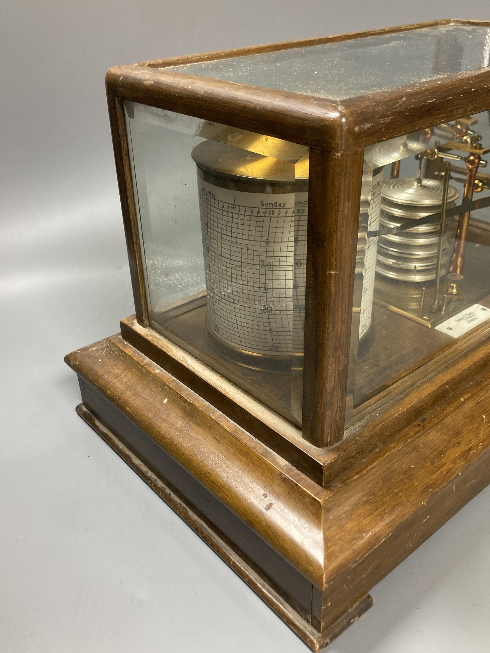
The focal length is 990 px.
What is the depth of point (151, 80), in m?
0.47
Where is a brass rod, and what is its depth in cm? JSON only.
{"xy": [441, 234], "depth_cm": 52.4}
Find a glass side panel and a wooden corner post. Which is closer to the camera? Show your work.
Glass side panel: at (224, 247), depth: about 50.0 cm
Wooden corner post: at (329, 290), depth: about 42.9 cm
Compare the depths: 42.9 < 50.0
Closer: wooden corner post
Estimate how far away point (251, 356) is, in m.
0.52
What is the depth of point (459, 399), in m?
0.53
